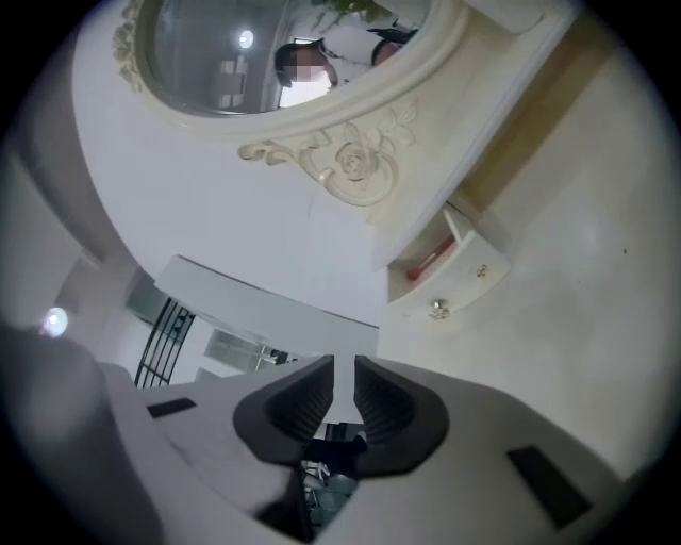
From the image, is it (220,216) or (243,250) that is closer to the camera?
(220,216)

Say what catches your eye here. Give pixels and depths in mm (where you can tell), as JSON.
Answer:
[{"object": "carved rose", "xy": [351, 165], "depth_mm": 240}, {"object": "desk", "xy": [576, 320]}, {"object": "metal knob", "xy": [437, 310]}, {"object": "oval mirror", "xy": [266, 54]}]

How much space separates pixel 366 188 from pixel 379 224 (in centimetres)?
8.3

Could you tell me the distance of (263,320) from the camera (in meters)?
0.802

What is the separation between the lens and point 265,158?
24.6 cm

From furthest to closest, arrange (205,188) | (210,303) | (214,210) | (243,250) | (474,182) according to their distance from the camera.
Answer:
(210,303) → (243,250) → (214,210) → (205,188) → (474,182)

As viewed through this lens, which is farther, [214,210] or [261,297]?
[261,297]

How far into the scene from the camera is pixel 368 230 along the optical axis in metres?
0.399

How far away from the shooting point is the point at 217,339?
8.021 ft

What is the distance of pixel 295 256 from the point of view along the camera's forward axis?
55.4cm

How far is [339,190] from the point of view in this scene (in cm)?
29.1

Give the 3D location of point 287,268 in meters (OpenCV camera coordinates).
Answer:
(-0.225, -0.025, 0.635)

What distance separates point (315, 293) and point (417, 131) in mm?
707

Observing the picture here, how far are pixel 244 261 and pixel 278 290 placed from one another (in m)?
0.247

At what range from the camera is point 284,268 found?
2.099ft

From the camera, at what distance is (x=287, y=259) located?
581 millimetres

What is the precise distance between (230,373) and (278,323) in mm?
2325

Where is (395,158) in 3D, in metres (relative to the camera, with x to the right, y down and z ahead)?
(0.087, -0.195, 0.228)
